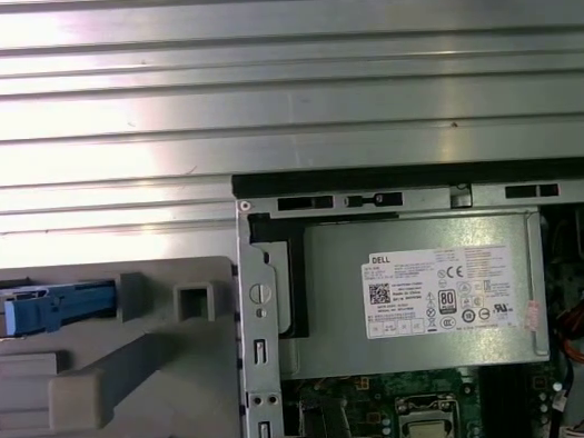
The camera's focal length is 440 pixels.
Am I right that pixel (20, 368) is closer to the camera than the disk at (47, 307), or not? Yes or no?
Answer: no
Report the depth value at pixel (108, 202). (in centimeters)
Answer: 38.0 cm
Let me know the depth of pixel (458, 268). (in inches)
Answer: 8.6 in
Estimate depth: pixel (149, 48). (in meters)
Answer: 0.393 m
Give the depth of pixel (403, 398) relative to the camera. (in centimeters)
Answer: 34.6 cm
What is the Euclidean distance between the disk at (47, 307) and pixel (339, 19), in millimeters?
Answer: 328 mm
